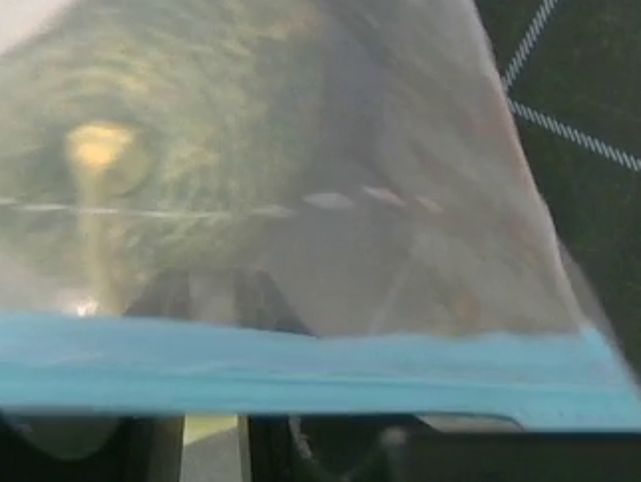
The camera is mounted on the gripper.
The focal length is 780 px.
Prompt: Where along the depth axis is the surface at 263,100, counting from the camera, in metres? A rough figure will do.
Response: The camera is 0.23 m from the surface at 263,100.

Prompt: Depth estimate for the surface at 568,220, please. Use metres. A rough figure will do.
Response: Maybe 0.23 m.

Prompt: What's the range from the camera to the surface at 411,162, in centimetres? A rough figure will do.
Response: It's about 24 cm away.

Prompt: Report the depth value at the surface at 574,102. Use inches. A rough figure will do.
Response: 9 in.

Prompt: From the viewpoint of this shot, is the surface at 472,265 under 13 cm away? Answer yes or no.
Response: no

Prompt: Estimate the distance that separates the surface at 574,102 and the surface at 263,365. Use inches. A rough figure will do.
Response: I get 6 in.

